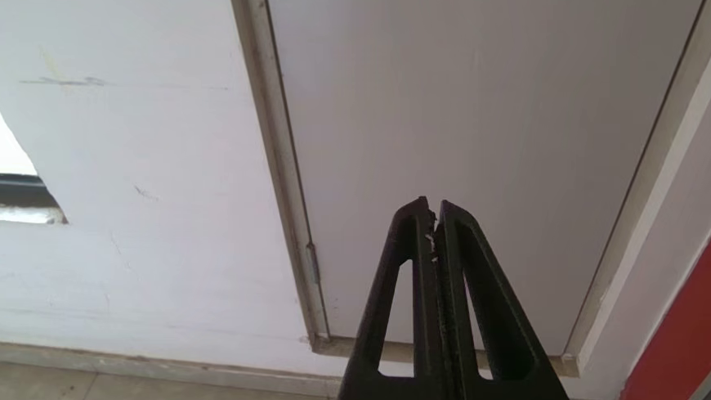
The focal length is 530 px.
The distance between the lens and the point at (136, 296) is 1102 mm.
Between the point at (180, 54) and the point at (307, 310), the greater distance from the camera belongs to the point at (307, 310).
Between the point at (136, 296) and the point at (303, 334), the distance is 349 mm.
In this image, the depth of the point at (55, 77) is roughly 759 mm.
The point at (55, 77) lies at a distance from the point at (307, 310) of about 588 mm.
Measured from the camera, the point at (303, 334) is 1109 mm away.
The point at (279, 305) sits 1053 mm from the camera.
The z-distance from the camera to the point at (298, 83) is 741 mm.
